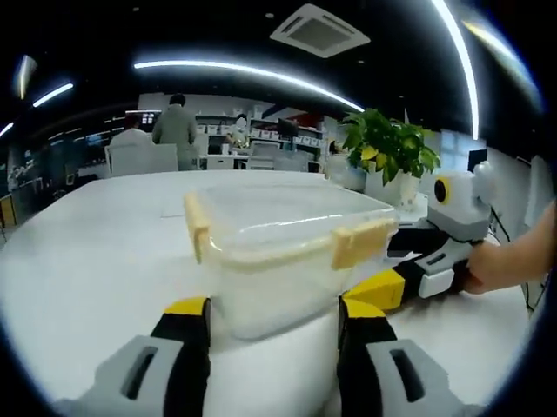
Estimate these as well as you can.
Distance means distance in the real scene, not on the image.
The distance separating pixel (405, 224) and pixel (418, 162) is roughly 0.437 m.
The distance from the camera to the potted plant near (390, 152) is 0.461 m.
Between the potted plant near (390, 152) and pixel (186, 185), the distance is 0.617 m.
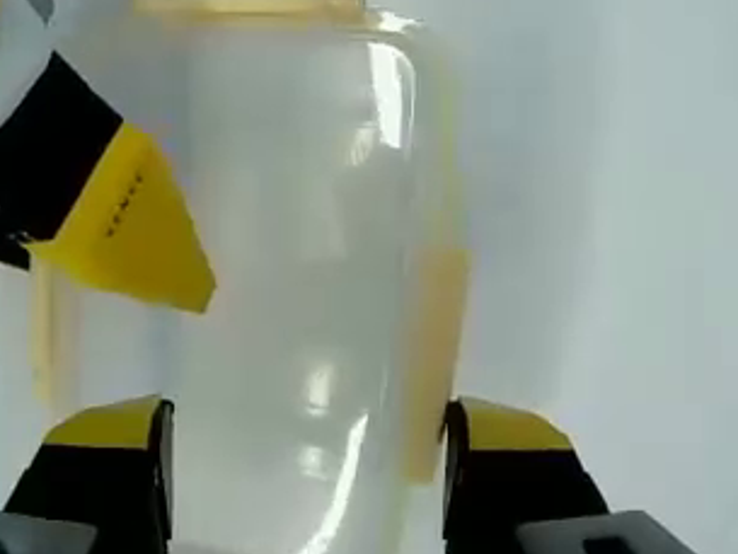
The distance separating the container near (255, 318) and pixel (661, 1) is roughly 0.218 m.
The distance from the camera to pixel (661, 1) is 0.170 m.
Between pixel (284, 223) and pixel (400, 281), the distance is 0.049 m.
